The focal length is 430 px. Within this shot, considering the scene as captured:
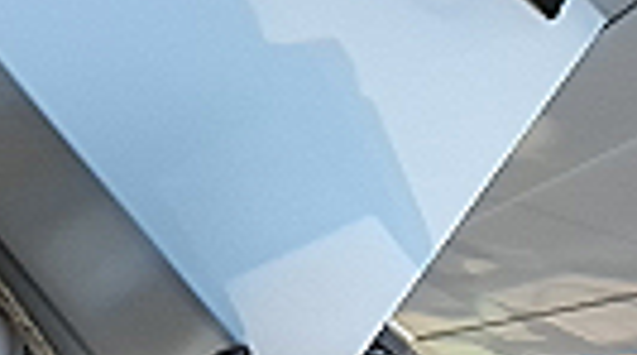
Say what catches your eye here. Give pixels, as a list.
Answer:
- plain white panel (265, 127)

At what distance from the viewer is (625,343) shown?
0.613m

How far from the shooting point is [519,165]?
496 millimetres

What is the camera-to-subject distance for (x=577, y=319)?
61.4 centimetres

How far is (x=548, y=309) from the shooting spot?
2.071 feet
